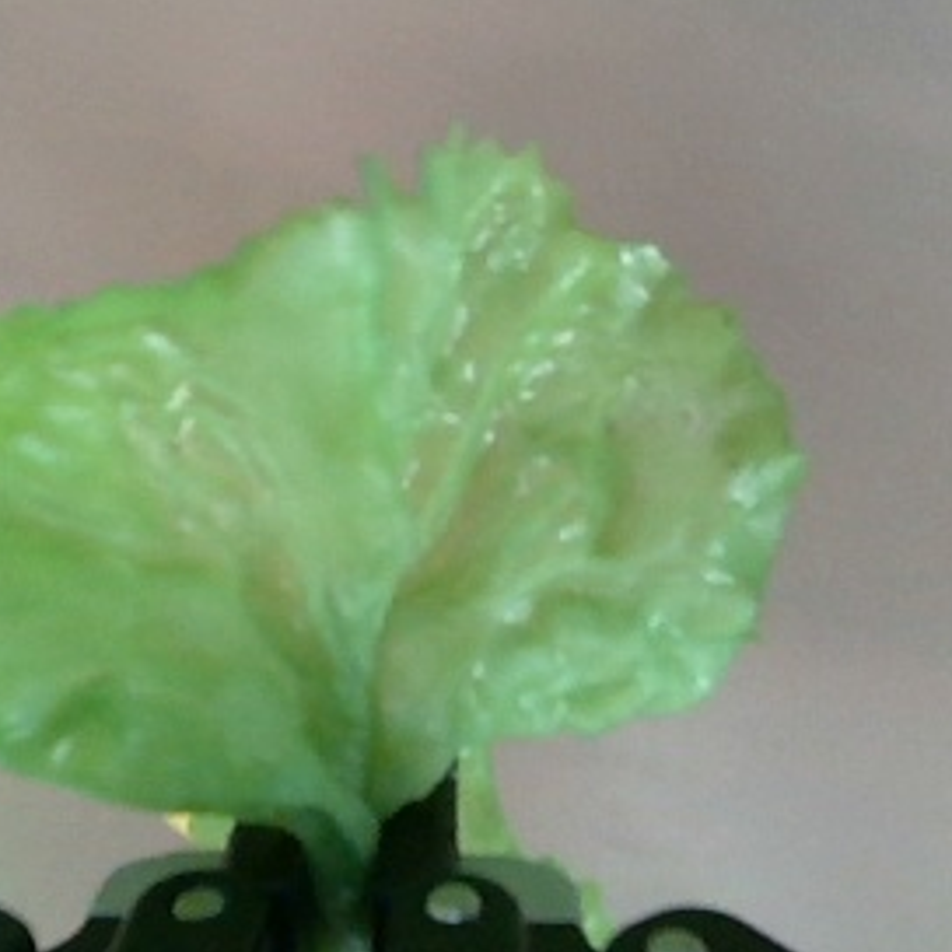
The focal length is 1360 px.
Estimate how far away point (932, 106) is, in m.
0.41
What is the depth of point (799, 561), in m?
0.51
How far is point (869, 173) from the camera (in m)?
0.42
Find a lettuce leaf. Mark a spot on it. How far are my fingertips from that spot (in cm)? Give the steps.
Where the fingertips would meet: pixel (367, 806), depth ≈ 16.4 cm
Lettuce leaf: pixel (397, 491), depth ≈ 13.7 cm
Ahead = object depth − fingertip depth = 13.7 − 16.4 = -2.7 cm
Right of the fingertips ≈ 0.5 cm
Down from the fingertips ≈ -4.2 cm
Distance = √(ahead² + right² + down²) = √((-2.7)² + 0.5² + (-4.2)²) = 5.0 cm
